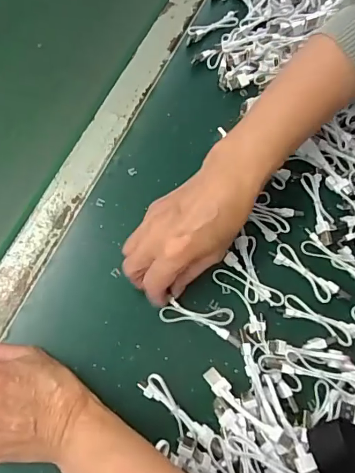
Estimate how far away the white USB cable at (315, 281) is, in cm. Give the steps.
Edge pixels: (280, 244), (348, 299)
Real span ≈ 8.2 cm
Apparent span = sqrt((348 - 280)^2 + (299 - 244)^2) = 87 px
Focal length ≈ 420 px
Distance from the camera = focal length * real span / apparent span = 420 * 8.2 / 87 = 39.6 cm
